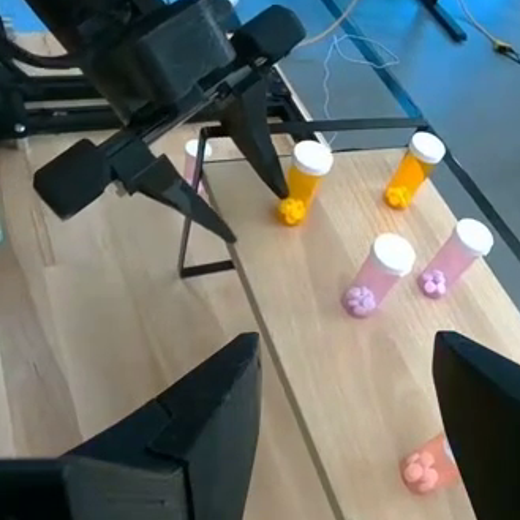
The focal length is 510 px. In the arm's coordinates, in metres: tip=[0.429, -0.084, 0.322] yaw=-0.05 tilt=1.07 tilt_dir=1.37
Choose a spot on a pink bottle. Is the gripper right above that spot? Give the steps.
Pink bottle: at (467, 247)
Spot straight below the gripper: below the picture
Error right in the picture ≈ 0.127 m
Error up in the picture ≈ 0.161 m
Picture right, in the arm's axes = (cos(yaw), sin(yaw)) = (cos(-0.05), sin(-0.05)) = (0.999, -0.050)
Picture up, in the arm's axes = (-sin(yaw), cos(yaw)) = (0.050, 0.999)
Move = error right × picture right + error up × picture up = 0.127 × (0.999, -0.050) + 0.161 × (0.050, 0.999) = (0.135, 0.154) m
Target = tip + move = (0.429, -0.084) + (0.135, 0.154) = (0.564, 0.070) m
Distance to move = √(0.135² + 0.154²) = 0.205 m
Lined up (within 0.02 m)? 0.205 ≥ 0.02, so no
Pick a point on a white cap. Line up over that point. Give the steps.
White cap: at (394, 255)
Spot straight below the gripper: below the picture
Error right in the picture ≈ 0.072 m
Error up in the picture ≈ 0.139 m
Picture right, in the arm's axes = (cos(yaw), sin(yaw)) = (cos(-0.05), sin(-0.05)) = (0.999, -0.050)
Picture up, in the arm's axes = (-sin(yaw), cos(yaw)) = (0.050, 0.999)
Move = error right × picture right + error up × picture up = 0.072 × (0.999, -0.050) + 0.139 × (0.050, 0.999) = (0.079, 0.135) m
Target = tip + move = (0.429, -0.084) + (0.079, 0.135) = (0.508, 0.051) m
Distance to move = √(0.079² + 0.135²) = 0.156 m
Lined up already (within 0.02 m)? 0.156 ≥ 0.02, so no
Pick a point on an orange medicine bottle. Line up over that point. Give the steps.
Orange medicine bottle: at (425, 152)
Spot straight below the gripper: below the picture
Error right in the picture ≈ 0.108 m
Error up in the picture ≈ 0.243 m
Picture right, in the arm's axes = (cos(yaw), sin(yaw)) = (cos(-0.05), sin(-0.05)) = (0.999, -0.050)
Picture up, in the arm's axes = (-sin(yaw), cos(yaw)) = (0.050, 0.999)
Move = error right × picture right + error up × picture up = 0.108 × (0.999, -0.050) + 0.243 × (0.050, 0.999) = (0.120, 0.237) m
Target = tip + move = (0.429, -0.084) + (0.120, 0.237) = (0.549, 0.153) m
Distance to move = √(0.120² + 0.237²) = 0.266 m
Lined up already (within 0.02 m)? 0.266 ≥ 0.02, so no
